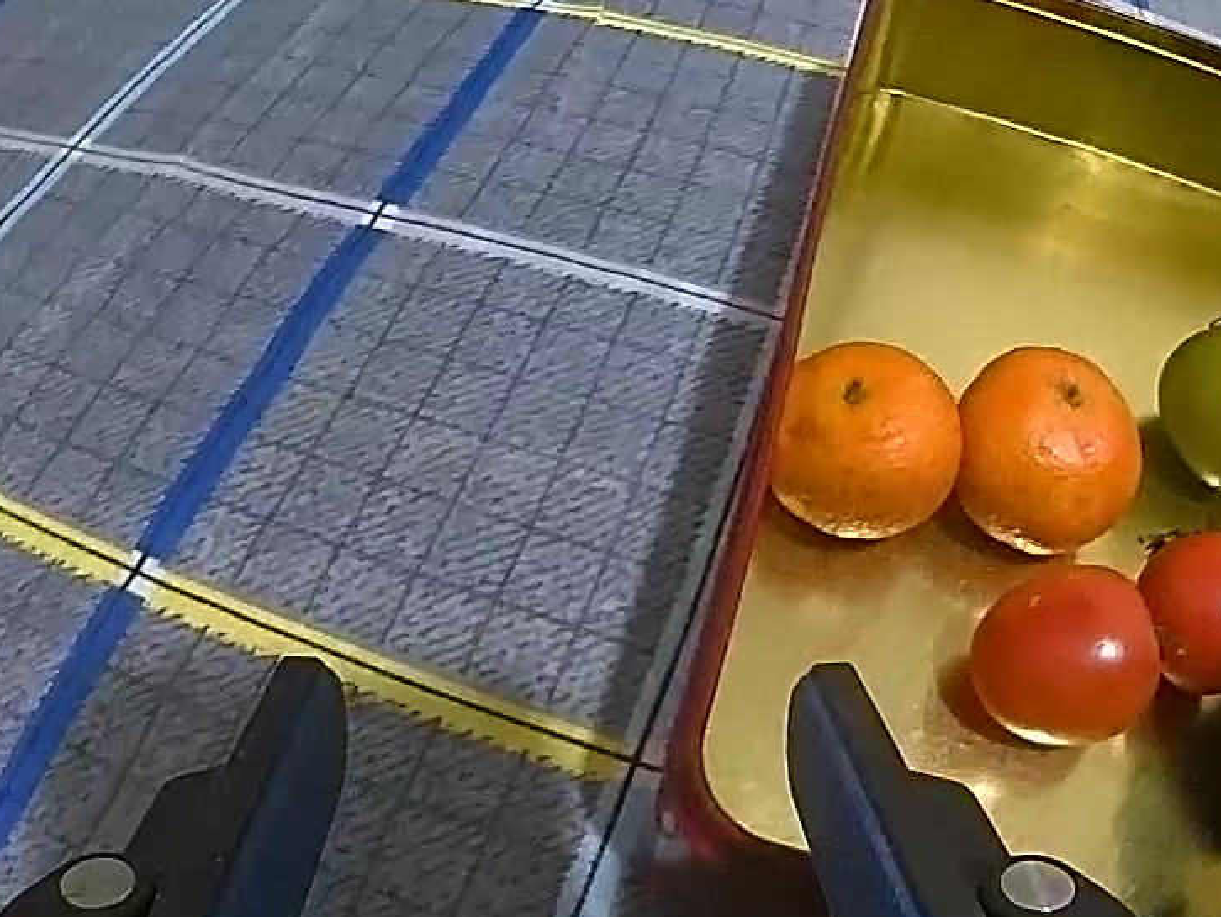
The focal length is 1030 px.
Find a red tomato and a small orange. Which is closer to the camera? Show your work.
Red tomato: at (1065, 658), depth ≈ 15.2 cm
Small orange: at (870, 423), depth ≈ 17.6 cm
Depths: 15.2 < 17.6
Answer: red tomato
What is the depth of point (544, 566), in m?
0.195
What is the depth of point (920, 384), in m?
0.180
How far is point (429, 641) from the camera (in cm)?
18.5
